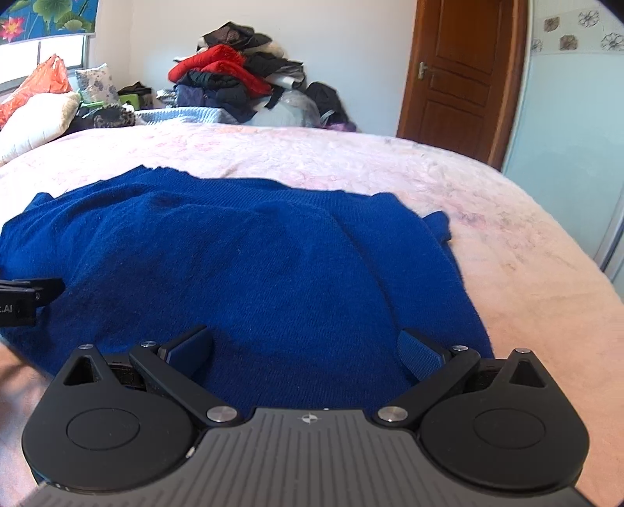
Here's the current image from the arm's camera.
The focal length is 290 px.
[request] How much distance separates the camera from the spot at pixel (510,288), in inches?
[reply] around 8.0 inches
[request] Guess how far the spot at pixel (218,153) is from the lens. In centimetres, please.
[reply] around 42.7 centimetres
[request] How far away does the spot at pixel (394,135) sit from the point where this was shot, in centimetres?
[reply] around 214.9 centimetres
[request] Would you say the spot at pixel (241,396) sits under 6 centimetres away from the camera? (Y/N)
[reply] N
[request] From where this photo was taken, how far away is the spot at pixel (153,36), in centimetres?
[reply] around 182.3 centimetres
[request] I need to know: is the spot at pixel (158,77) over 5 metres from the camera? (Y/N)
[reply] N
